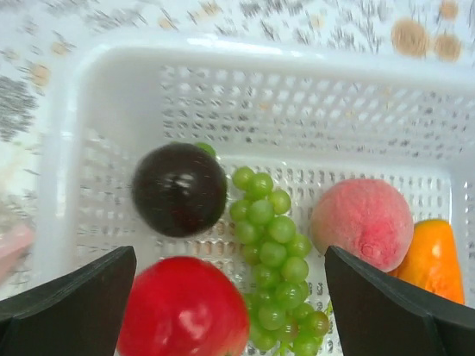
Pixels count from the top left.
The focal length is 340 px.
How far sideways must you move the gripper to be aligned with the red apple at (184,331)? Use a full sentence.
Relative to the jaws, the side-to-side position of the red apple at (184,331) is 1.0 in left.
Are you pointing at the basket at (319,118) closely enough that the miss is under 2 in? (yes/no)
No
How much more must the gripper move forward for its fingers to be level with the basket at (319,118)? Use a full sentence.
The forward distance from the fingertips along the tool axis to the basket at (319,118) is 4.8 in.
